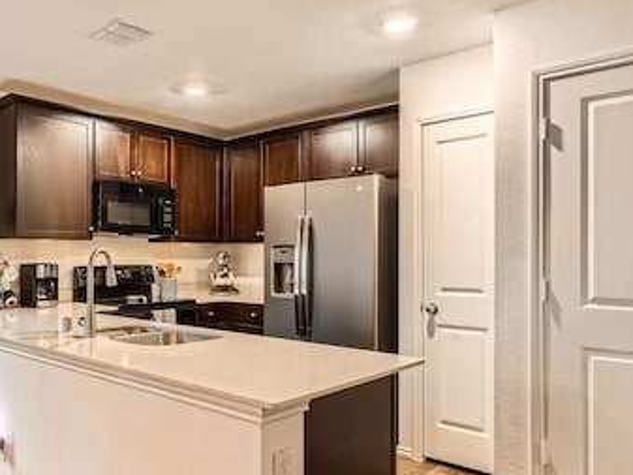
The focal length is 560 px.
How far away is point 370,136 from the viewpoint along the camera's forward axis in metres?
4.14

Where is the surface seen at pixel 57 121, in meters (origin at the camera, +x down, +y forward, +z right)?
(-0.81, 3.67, -1.80)

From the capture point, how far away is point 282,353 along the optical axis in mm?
2083

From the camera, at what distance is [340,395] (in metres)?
1.75

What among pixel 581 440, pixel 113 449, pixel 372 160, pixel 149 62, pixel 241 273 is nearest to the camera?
pixel 113 449

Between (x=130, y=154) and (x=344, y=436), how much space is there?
3126mm

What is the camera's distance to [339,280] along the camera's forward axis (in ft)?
11.8

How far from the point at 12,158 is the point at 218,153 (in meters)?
1.95

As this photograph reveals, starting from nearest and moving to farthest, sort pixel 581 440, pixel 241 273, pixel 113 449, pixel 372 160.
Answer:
1. pixel 113 449
2. pixel 581 440
3. pixel 372 160
4. pixel 241 273

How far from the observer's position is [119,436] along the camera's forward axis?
174cm

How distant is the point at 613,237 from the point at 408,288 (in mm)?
1204

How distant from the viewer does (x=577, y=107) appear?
106 inches

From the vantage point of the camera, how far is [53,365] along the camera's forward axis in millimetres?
2006

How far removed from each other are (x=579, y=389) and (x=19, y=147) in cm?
338

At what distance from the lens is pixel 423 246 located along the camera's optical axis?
139 inches

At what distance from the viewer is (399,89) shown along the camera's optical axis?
377 centimetres

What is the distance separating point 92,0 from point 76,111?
1.51 metres

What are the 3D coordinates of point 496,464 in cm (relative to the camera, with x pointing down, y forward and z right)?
(108, 283, 82)

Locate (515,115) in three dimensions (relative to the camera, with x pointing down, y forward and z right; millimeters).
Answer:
(-548, 2805, 870)

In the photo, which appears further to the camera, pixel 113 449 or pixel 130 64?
pixel 130 64

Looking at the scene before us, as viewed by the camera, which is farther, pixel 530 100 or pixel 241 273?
pixel 241 273

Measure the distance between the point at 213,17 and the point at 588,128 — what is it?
5.68 feet

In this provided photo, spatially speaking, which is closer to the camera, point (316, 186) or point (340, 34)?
point (340, 34)
